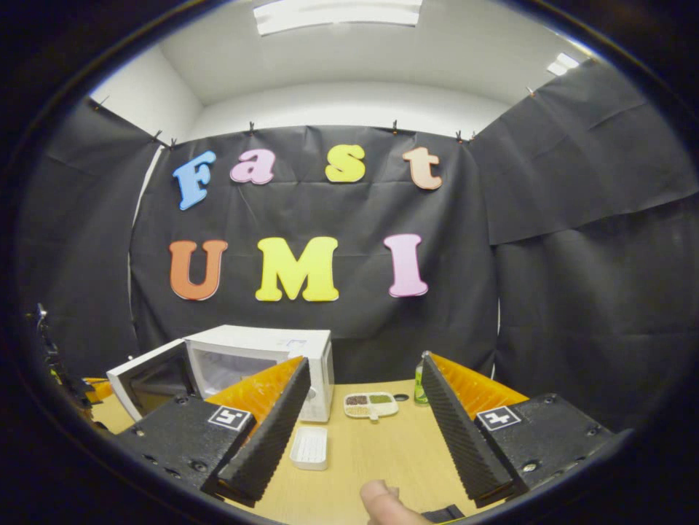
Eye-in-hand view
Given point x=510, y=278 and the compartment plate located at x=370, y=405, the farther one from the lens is point x=510, y=278.
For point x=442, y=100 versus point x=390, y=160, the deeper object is point x=442, y=100.
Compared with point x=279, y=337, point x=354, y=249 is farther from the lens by 30.9 centimeters.
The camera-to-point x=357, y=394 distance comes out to 68.2 centimeters.
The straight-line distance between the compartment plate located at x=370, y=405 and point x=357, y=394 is 9.8 centimeters.
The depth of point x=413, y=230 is 99.0 centimeters.
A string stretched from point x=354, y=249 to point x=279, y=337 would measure 50.7 centimeters.
